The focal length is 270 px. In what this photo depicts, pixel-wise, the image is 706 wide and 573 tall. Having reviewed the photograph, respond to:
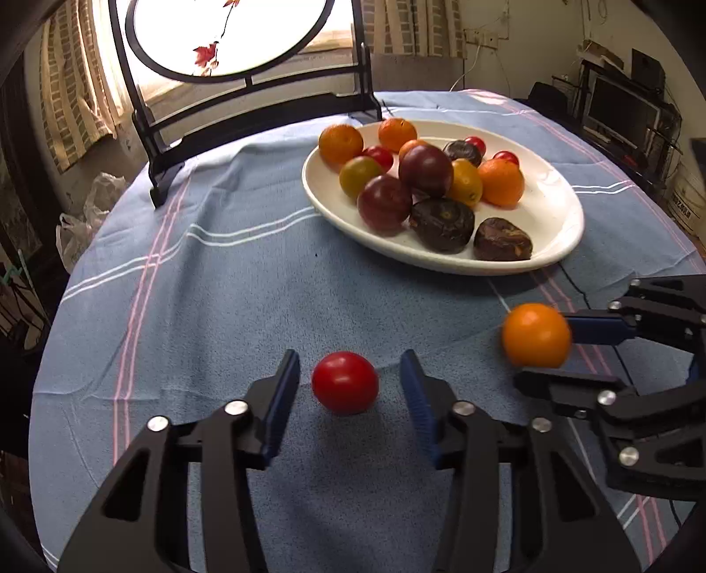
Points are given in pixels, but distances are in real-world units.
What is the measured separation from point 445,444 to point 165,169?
465 mm

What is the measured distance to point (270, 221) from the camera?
228 millimetres

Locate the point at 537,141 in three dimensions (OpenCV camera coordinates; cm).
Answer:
(32.3, -25.5, 32.9)

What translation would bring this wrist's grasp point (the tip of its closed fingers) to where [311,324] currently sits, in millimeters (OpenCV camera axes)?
(-22, -14, 26)

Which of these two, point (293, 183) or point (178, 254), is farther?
point (293, 183)

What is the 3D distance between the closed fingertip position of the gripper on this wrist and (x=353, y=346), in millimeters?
16

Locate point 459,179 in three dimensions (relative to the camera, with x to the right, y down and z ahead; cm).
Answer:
(8.5, -8.6, 18.5)

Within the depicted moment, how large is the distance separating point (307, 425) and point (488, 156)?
318mm

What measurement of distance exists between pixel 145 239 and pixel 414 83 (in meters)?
1.138

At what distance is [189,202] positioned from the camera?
0.270m

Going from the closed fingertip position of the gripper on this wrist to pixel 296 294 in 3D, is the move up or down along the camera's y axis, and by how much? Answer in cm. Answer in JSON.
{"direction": "up", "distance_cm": 3.2}

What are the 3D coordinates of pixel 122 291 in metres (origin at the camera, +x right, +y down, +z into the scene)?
(-0.214, 0.001, 0.190)

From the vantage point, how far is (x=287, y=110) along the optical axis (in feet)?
1.087

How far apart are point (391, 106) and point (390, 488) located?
0.572 meters

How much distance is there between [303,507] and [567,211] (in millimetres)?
279

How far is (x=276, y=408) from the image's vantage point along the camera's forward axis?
80mm

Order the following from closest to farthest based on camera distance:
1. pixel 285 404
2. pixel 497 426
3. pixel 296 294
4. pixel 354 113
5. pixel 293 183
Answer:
pixel 497 426 → pixel 285 404 → pixel 296 294 → pixel 293 183 → pixel 354 113

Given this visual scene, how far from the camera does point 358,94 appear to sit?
34.1 centimetres

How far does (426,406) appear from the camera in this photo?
0.257ft

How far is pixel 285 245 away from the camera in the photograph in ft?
0.664

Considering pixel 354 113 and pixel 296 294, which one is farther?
pixel 354 113

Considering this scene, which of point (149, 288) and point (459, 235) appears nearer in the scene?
point (459, 235)

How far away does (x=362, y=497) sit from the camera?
0.095 meters

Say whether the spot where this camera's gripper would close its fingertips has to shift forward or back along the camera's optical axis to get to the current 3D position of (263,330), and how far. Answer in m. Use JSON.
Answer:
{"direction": "forward", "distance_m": 0.026}

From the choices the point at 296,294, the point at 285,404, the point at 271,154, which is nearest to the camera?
the point at 285,404

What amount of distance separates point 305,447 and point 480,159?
28.7 centimetres

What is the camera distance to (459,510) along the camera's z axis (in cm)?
4.1
